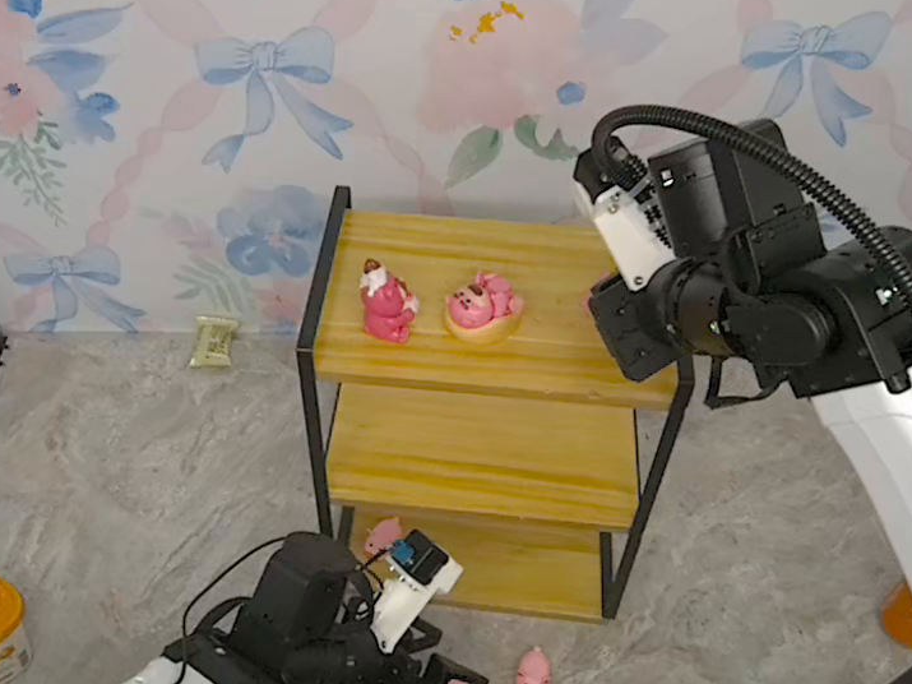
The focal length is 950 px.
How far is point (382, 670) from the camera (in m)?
0.75
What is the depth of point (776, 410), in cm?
116.1
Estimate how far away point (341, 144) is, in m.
1.05
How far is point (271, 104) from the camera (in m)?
1.01
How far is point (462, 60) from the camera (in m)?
0.97
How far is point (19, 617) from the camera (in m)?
0.87
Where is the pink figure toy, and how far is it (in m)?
(390, 308), 0.717 m
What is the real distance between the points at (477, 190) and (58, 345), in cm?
57.4
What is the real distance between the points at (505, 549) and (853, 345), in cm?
60.2
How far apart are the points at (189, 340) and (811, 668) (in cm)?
81.1
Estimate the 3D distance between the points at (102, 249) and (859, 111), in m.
0.86
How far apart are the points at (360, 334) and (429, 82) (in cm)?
37.9
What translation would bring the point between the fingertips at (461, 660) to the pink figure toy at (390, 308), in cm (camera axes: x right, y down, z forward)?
-6.1, -29.1, -11.2
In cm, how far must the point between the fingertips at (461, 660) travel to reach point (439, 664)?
9.3
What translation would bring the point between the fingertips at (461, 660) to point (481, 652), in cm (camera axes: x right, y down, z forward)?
3.0, 2.2, 12.8
